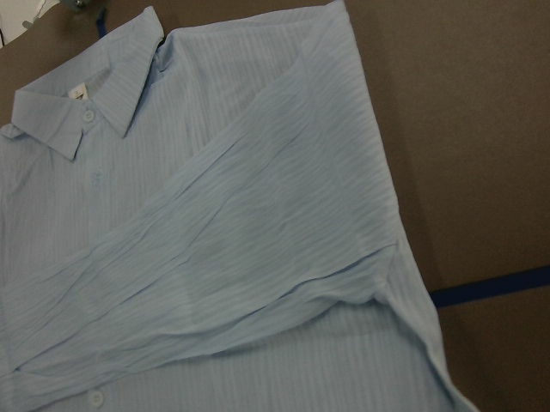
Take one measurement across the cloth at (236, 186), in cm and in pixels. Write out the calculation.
Physical size ≈ 28.1 cm
Edge pixels: (236, 21), (237, 367)
Size in pixels = √((237 - 236)² + (367 - 21)²) = 346 px
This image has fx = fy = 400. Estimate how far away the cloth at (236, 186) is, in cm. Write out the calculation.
Depth = focal length · physical size / size in pixels = 400 · 28.1 / 346 = 32.5 cm
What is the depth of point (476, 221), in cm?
23.4
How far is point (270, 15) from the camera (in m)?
0.330
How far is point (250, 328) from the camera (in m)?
0.270
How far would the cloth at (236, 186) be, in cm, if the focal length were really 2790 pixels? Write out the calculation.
Depth = focal length · physical size / size in pixels = 2790 · 28.1 / 346 = 226.6 cm
